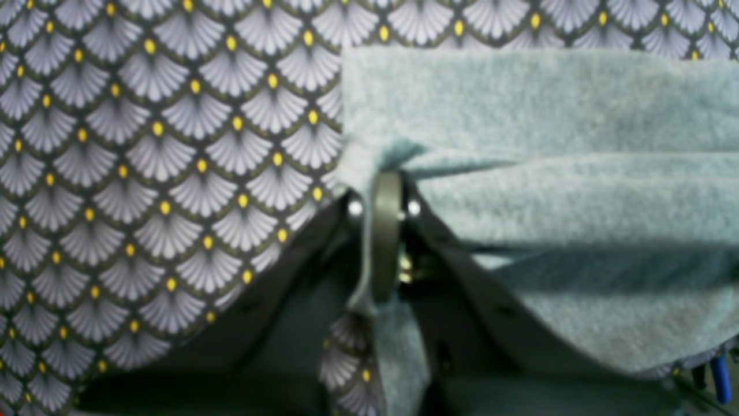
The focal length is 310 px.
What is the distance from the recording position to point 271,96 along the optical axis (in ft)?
0.519

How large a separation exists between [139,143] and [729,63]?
297 millimetres

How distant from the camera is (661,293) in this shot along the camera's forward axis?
161 millimetres

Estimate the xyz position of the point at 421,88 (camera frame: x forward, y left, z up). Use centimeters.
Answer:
(15.0, -2.2, 5.9)

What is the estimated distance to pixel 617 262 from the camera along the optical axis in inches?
6.14

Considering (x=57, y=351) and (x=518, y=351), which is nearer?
(x=518, y=351)

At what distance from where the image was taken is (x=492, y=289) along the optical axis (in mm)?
70

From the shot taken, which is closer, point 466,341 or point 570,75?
point 466,341

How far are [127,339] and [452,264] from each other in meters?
0.179

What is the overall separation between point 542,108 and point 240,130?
15.0cm

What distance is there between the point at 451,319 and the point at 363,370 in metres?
0.113

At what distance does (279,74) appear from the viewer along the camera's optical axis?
0.517ft

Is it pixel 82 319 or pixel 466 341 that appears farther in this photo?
pixel 82 319

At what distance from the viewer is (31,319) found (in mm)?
159

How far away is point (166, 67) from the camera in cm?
15.4

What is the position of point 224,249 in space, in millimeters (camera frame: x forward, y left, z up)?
(162, 78, -20)

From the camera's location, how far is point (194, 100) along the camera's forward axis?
0.512 ft

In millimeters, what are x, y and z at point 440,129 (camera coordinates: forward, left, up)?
(151, -31, 40)

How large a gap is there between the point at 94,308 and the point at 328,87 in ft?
0.543

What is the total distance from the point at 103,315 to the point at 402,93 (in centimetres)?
18.9

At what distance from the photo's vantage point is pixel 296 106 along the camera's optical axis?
0.159 meters
